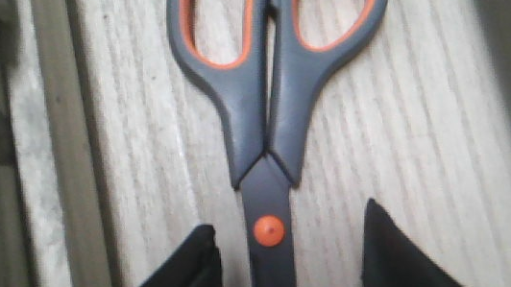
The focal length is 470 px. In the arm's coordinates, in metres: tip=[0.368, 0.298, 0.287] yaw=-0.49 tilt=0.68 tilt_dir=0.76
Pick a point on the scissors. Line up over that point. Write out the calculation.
Scissors: at (264, 147)
Where the gripper would land: (268, 258)
Gap right in the picture ~ -0.001 m
Gap up in the picture ~ 0.036 m
Picture right, in the arm's axes = (cos(yaw), sin(yaw)) = (cos(-0.49), sin(-0.49)) = (0.882, -0.471)
Picture up, in the arm's axes = (-sin(yaw), cos(yaw)) = (0.471, 0.882)
Move = gap right * picture right + gap up * picture up = -0.001 * (0.882, -0.471) + 0.036 * (0.471, 0.882) = (0.016, 0.032) m
Target = tip + move = (0.368, 0.298) + (0.016, 0.032) = (0.384, 0.330) m
Length of the move = sqrt(0.016**2 + 0.032**2) = 0.036 m
Lined up before moving (within 0.02 m)? 0.036 >= 0.02, so no
